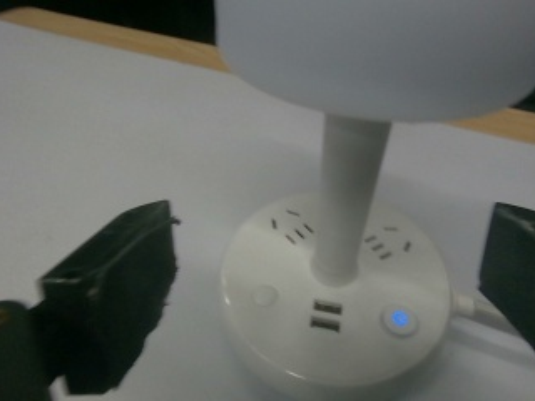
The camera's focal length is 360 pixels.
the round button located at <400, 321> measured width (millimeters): 16
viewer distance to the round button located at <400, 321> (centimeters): 16.5
